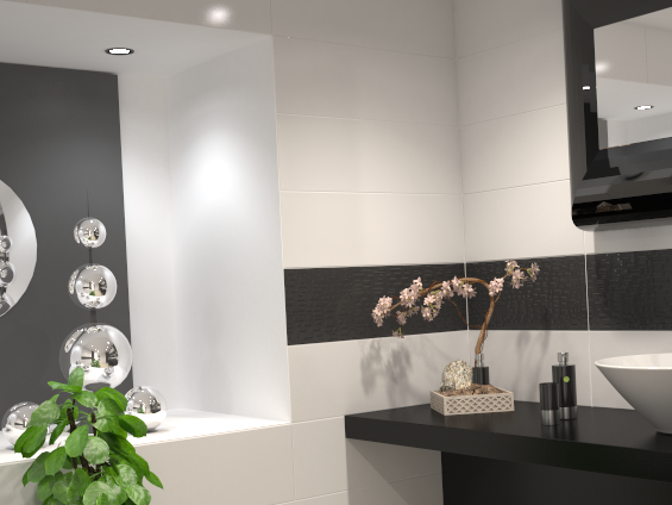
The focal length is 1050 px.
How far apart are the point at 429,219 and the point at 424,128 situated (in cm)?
37

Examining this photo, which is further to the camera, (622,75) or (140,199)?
(140,199)

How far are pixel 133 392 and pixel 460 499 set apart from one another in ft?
4.47

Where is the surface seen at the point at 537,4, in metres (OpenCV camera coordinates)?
(0.76, -0.94, 4.01)

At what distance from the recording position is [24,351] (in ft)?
13.4

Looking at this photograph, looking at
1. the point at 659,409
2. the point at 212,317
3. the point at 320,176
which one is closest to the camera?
the point at 659,409

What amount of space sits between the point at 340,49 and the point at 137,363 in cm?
153

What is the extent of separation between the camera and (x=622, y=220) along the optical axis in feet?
11.6

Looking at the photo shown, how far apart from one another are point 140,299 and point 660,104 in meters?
2.25

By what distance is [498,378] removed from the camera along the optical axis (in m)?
4.20

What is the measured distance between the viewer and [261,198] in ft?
12.9

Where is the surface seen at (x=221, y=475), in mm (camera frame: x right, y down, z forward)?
(-393, 769, 3623)

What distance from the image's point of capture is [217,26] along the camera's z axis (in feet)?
12.2

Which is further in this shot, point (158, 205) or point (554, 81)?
point (158, 205)

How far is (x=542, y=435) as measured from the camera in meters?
3.18

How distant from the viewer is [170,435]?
3623 mm

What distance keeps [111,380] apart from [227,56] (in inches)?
51.4

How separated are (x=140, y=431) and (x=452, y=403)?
4.00ft

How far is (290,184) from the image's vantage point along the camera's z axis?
3860mm

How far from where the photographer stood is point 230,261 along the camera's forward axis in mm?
4124

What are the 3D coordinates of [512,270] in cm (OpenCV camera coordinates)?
(67, 7, 396)

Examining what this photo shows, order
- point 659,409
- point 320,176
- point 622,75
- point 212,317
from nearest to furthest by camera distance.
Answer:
point 659,409
point 622,75
point 320,176
point 212,317

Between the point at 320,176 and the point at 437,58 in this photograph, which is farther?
the point at 437,58
